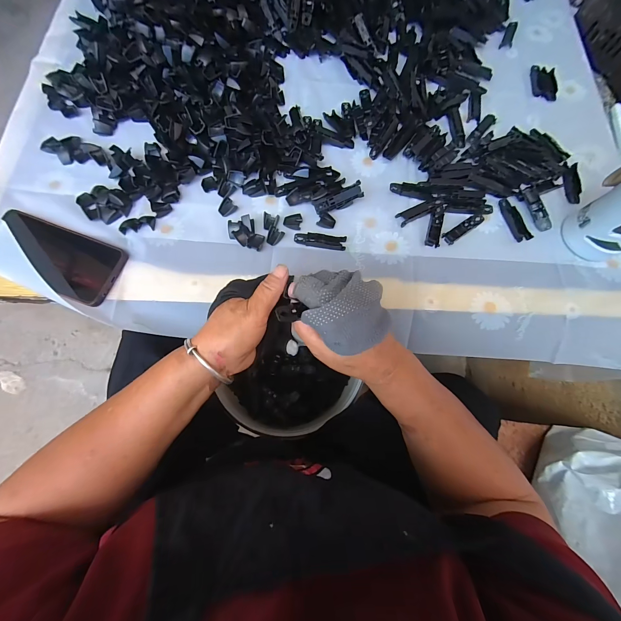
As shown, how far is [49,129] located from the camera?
404 mm

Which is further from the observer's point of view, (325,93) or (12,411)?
(12,411)

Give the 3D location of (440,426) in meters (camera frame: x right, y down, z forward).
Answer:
(0.127, 0.113, 0.282)

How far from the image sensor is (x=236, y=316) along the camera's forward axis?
0.840 ft

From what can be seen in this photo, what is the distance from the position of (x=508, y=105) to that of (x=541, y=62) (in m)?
0.112

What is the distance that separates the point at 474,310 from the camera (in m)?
0.350

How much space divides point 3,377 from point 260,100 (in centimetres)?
92.3

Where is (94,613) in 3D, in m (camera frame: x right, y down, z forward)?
(-0.111, 0.156, 0.149)

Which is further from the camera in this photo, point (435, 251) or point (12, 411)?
point (12, 411)

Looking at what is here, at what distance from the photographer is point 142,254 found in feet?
1.178

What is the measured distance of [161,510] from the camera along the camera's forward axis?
0.697ft

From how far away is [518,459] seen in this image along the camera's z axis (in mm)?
447

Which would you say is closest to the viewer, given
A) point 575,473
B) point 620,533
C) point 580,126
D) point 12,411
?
point 620,533

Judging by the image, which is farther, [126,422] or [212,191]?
[212,191]

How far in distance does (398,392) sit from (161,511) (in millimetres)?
215

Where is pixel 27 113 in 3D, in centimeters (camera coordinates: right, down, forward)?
(-40.2, -28.0, 41.1)

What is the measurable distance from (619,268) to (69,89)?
791 mm

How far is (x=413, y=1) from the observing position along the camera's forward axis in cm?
47.2

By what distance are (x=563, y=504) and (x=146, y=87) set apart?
0.771m

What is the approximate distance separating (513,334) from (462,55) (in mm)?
449

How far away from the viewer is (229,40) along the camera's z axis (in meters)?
0.417

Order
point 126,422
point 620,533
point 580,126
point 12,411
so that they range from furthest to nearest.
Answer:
point 12,411 → point 580,126 → point 620,533 → point 126,422

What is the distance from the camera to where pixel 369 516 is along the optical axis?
0.215 m
